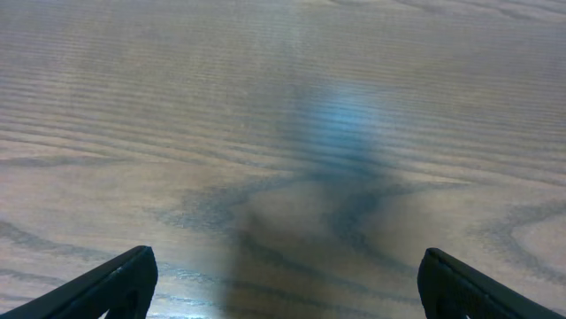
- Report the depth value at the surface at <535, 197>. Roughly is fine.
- 209 mm.
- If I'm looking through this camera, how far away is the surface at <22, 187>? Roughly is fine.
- 194 mm.
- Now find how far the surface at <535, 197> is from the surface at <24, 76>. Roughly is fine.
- 406 mm.
